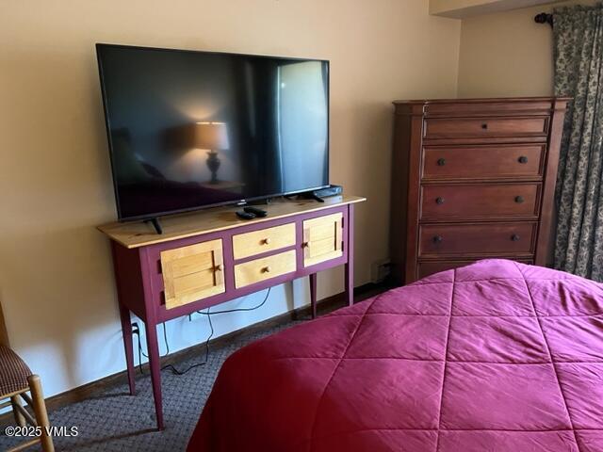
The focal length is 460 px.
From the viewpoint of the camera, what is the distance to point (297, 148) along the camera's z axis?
2.53 m

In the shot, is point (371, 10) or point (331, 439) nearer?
point (331, 439)

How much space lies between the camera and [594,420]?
109 centimetres

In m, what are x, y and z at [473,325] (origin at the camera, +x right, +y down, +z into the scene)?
(0.58, 0.33, 1.54)

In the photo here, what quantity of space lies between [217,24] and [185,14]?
0.18 m

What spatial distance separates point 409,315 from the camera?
1.61 metres

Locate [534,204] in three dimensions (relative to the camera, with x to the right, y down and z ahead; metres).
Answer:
(1.56, -0.14, 3.07)

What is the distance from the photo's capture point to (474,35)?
11.6ft

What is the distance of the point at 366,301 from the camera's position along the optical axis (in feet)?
5.73

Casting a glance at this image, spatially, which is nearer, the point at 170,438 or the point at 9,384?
the point at 9,384

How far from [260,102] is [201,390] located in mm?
1517

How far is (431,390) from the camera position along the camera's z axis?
1.21m

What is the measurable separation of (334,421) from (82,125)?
1.70 meters

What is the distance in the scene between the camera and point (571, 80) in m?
3.04

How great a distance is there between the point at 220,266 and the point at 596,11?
2.76 meters

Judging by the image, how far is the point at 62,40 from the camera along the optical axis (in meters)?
1.95

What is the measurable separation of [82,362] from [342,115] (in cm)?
210

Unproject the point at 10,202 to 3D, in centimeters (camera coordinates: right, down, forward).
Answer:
(-123, -10, 194)

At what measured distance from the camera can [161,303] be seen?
198cm

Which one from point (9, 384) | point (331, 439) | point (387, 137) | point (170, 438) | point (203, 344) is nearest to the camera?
point (331, 439)

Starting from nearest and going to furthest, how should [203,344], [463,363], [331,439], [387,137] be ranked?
[331,439], [463,363], [203,344], [387,137]

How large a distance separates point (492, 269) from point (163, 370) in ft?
5.87
